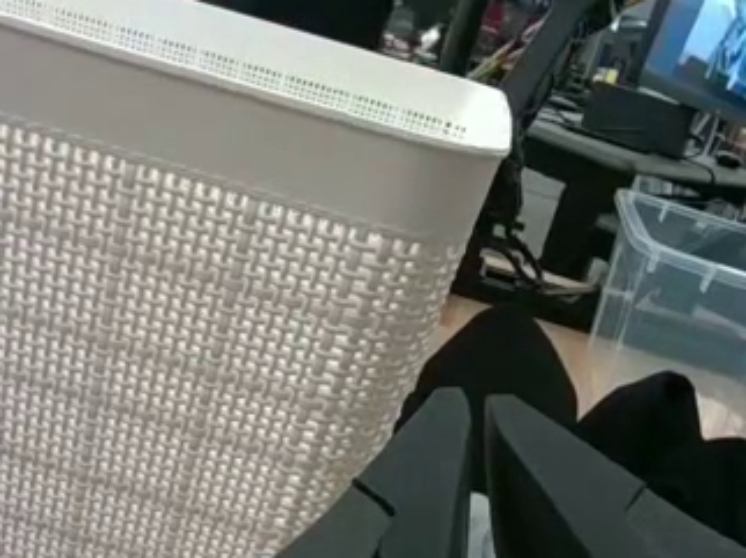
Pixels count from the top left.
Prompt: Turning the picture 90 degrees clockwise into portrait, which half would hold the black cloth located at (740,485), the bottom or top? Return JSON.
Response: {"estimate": "bottom"}

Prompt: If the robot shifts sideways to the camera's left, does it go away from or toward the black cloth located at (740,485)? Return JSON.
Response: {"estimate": "away from"}

